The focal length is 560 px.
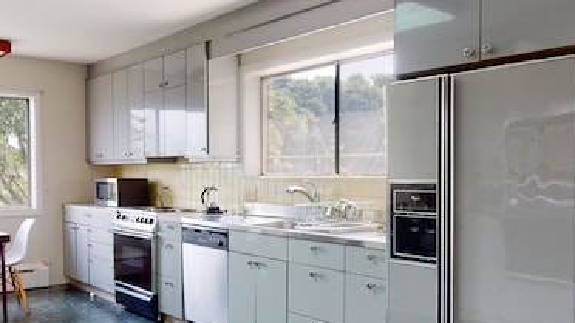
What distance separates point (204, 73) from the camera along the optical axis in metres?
4.53

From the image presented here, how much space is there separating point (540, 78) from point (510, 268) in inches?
27.8

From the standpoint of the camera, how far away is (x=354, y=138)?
3.86m

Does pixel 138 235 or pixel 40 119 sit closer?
pixel 138 235

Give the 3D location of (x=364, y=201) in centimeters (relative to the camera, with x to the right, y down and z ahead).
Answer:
(49, 26, 364)

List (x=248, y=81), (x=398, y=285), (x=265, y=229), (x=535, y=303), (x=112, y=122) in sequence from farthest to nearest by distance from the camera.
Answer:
(x=112, y=122)
(x=248, y=81)
(x=265, y=229)
(x=398, y=285)
(x=535, y=303)

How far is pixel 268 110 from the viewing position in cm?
462

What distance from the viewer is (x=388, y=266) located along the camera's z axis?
2.53 metres

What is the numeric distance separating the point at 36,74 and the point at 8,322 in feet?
9.08

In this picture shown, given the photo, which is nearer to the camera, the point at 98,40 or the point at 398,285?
the point at 398,285

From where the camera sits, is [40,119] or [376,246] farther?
[40,119]

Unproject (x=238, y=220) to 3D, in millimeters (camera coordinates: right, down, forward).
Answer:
(-353, 426, 4013)

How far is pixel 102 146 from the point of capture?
6.05 m

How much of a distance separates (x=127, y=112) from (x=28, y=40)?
1.09 m

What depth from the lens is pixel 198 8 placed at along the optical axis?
13.8ft

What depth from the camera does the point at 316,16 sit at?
3591 millimetres

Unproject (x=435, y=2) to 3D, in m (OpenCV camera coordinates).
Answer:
(0.61, -0.66, 2.40)

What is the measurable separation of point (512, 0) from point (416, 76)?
482 millimetres

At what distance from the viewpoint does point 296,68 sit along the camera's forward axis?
430 centimetres

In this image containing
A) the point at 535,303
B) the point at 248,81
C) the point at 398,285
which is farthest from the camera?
the point at 248,81

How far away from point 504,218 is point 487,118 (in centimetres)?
39

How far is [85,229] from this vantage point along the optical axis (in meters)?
5.63

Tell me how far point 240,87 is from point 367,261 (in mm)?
2306
